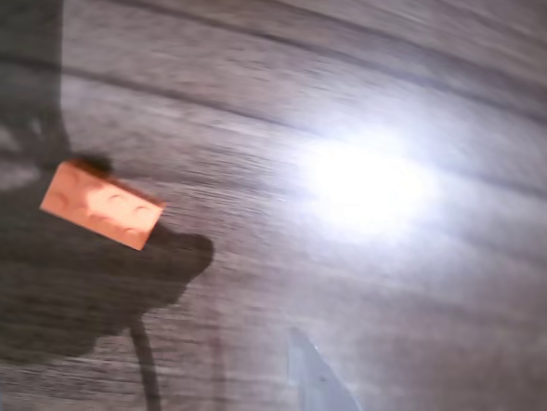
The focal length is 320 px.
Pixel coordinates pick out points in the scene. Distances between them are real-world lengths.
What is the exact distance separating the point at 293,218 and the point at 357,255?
0.03 metres

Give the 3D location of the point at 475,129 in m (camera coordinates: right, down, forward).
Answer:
(0.084, -0.031, 0.146)

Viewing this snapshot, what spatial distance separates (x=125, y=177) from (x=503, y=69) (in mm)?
160

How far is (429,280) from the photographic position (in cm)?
15.0

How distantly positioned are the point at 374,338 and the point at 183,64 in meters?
0.14

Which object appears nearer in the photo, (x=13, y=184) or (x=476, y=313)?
(x=13, y=184)

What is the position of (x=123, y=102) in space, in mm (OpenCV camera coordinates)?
(-54, -37, 114)

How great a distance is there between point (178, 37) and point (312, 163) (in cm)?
6.7

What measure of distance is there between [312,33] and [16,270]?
0.463ft

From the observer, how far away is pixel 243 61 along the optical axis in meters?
0.12

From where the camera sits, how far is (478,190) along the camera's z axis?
150 mm

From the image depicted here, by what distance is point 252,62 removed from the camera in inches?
4.82

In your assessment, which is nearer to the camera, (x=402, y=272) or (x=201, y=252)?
(x=201, y=252)

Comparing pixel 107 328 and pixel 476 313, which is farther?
pixel 476 313

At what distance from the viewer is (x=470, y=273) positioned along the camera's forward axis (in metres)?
0.15

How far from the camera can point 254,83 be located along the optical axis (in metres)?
0.12

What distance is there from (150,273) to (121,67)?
7.7cm

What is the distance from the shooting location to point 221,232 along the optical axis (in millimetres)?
127

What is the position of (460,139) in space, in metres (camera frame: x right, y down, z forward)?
(0.078, -0.027, 0.145)

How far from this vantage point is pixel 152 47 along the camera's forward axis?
115 millimetres

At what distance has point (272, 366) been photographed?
139 mm
